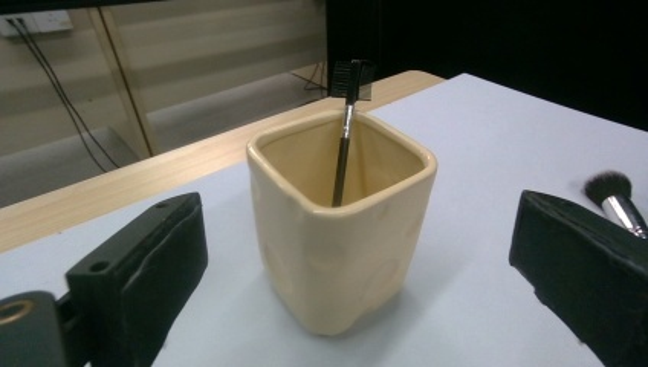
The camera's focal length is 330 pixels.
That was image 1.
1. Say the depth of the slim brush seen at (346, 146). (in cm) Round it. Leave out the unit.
21
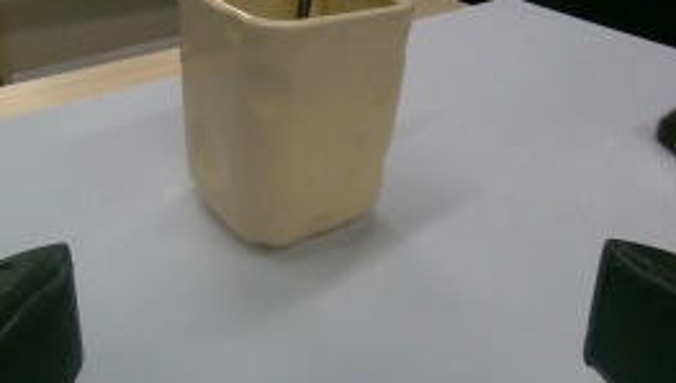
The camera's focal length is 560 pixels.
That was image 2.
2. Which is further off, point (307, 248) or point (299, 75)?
point (307, 248)
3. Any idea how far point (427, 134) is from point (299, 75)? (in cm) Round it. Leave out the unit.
18
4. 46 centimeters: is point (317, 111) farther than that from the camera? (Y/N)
N
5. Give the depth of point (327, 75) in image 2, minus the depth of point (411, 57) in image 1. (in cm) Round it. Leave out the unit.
-107
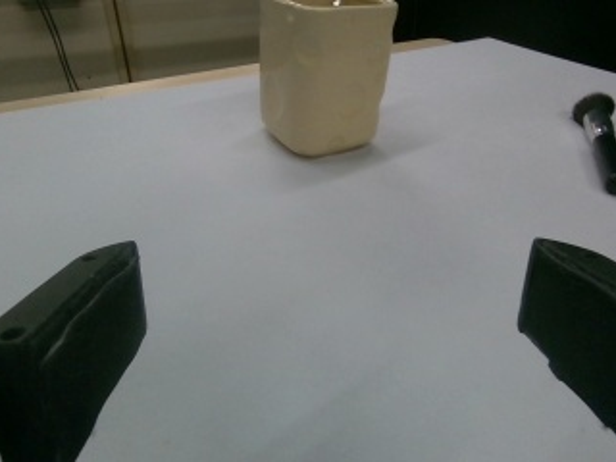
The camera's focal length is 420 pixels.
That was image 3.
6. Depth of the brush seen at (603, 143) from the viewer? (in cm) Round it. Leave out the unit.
35
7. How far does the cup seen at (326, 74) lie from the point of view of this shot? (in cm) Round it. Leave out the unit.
29
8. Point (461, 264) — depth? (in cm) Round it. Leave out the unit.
24
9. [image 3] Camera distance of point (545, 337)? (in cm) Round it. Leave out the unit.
9
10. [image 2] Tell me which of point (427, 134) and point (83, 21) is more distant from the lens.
point (83, 21)
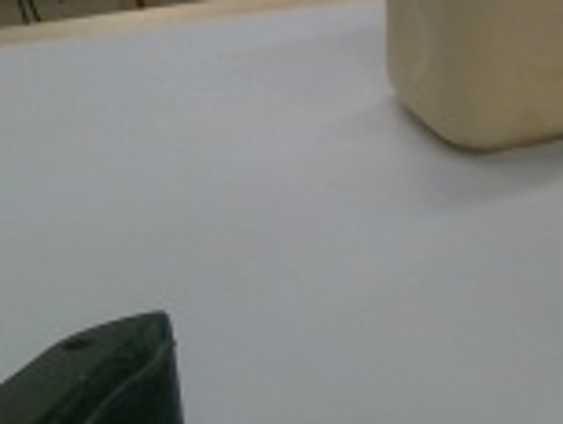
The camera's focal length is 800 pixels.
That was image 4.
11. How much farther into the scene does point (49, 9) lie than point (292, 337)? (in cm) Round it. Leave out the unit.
127
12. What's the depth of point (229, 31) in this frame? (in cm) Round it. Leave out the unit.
47
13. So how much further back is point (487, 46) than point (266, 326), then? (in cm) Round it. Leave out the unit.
5
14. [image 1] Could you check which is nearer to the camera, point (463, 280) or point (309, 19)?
point (463, 280)
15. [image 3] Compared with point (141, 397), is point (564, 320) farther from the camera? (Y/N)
N
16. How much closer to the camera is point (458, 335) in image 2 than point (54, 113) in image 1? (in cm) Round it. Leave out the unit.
84
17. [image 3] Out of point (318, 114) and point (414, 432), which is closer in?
point (414, 432)
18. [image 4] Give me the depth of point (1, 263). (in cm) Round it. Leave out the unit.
29
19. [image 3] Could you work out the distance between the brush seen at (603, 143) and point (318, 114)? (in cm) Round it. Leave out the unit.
24
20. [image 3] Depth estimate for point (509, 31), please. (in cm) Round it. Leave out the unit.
116
